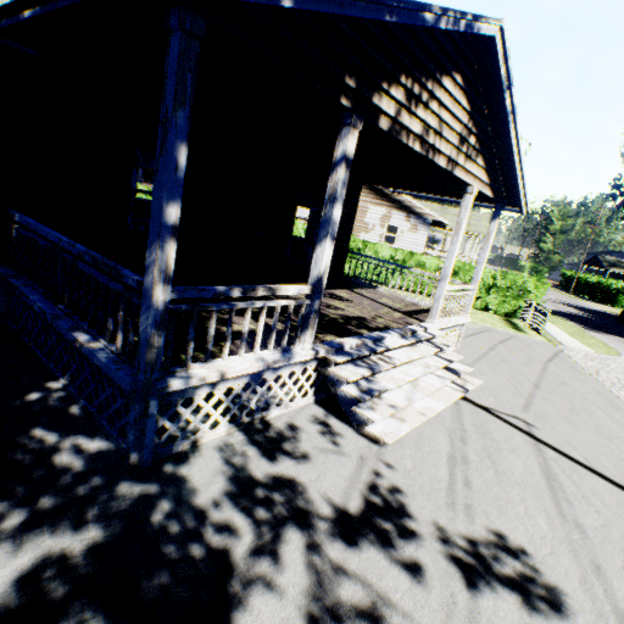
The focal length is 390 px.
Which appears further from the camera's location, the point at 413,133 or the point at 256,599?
the point at 413,133

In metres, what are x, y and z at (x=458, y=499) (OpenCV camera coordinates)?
(1.92, 2.44, 4.96)

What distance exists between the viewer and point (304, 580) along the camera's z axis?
3.46 m

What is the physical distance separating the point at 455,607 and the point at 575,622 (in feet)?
3.96

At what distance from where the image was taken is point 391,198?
28221 mm

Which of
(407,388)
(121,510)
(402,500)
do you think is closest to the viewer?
(121,510)

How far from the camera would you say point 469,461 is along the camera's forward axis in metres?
5.89

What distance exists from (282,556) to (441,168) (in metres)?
7.13

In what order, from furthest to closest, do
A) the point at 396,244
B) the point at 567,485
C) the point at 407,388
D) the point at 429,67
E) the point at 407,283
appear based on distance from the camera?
the point at 396,244 > the point at 407,283 > the point at 407,388 > the point at 429,67 > the point at 567,485

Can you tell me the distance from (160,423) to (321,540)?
219 cm

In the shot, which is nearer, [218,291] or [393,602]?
[393,602]

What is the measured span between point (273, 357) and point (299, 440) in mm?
1250

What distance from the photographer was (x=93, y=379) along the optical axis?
6116 mm

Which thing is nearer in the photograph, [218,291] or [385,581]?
[385,581]

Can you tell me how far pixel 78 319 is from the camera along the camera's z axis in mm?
5305

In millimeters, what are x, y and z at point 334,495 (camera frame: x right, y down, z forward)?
(275, 2183, 4600)

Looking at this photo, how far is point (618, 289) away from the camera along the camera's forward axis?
4242 centimetres

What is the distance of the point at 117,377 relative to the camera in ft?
13.9

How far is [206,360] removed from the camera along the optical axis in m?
4.75

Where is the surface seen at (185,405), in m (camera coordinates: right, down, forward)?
(-1.87, 1.40, 5.91)

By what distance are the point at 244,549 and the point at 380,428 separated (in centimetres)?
289

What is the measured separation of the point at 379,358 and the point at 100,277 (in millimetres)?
4716

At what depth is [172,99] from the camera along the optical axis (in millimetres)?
3476
